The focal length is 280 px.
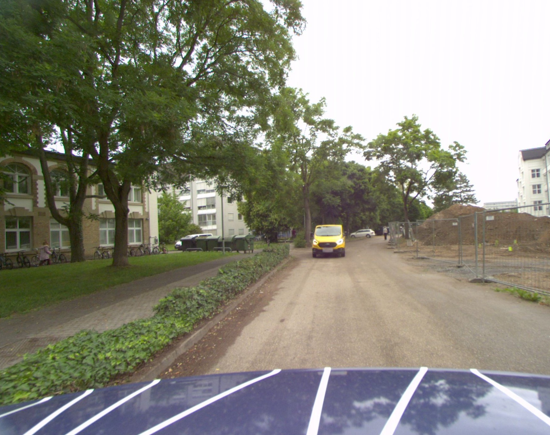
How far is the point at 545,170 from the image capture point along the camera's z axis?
57.4 metres

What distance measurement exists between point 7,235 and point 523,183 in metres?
92.2

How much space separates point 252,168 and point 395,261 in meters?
9.58

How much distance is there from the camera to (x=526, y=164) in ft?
199

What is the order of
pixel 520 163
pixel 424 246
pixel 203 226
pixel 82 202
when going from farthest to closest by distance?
pixel 520 163, pixel 203 226, pixel 424 246, pixel 82 202

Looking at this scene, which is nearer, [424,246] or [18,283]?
[18,283]

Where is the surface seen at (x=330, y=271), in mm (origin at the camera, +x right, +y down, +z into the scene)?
(2448, 2270, 11776)

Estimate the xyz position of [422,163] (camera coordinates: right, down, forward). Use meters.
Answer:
(13.64, -4.94, 24.20)

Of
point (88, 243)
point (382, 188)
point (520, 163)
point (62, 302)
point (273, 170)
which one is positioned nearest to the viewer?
point (62, 302)

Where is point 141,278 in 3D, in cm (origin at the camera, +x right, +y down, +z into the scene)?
(-452, 217, 1111)

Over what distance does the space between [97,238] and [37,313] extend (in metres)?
19.5

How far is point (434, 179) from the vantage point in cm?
2077

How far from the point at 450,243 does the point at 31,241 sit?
29415 mm

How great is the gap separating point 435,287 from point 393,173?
68.0 ft

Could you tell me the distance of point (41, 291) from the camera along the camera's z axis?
392 inches

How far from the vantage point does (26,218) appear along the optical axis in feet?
72.7

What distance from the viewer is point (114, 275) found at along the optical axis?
40.2 feet

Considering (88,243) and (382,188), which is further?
(382,188)

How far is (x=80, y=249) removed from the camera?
18.6 m

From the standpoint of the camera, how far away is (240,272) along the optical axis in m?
8.15

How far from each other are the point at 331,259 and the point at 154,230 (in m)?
18.5

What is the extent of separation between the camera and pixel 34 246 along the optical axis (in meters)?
22.2

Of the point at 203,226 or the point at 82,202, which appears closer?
the point at 82,202
